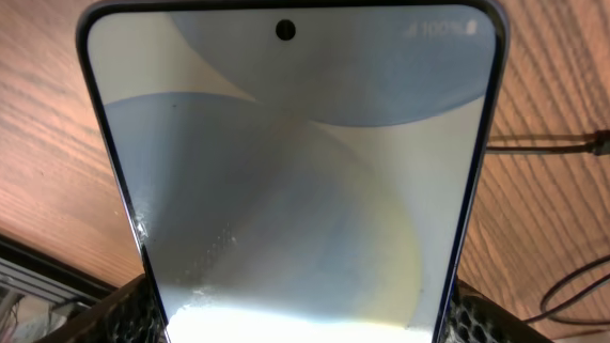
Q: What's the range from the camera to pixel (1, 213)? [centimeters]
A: The camera sees pixel (1, 213) at a depth of 29.8 centimeters.
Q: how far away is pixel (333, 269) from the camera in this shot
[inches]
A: Measured from the camera, pixel (333, 269) is 3.3 inches away.
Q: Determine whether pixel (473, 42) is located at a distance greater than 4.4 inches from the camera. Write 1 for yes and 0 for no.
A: 0
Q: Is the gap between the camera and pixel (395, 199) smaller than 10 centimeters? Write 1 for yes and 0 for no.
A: 1
